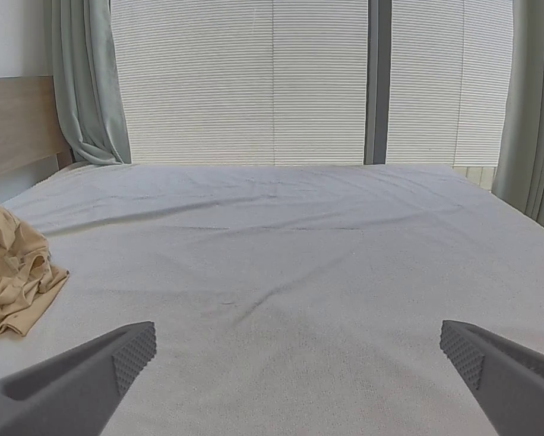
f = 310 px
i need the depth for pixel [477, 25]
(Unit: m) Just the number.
1.155
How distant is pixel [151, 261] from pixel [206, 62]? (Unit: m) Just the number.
1.122
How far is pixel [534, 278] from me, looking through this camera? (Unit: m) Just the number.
0.529
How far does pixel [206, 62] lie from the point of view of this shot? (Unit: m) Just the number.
1.403
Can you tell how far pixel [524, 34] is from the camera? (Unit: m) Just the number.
1.029
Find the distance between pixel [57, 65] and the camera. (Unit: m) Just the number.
1.229
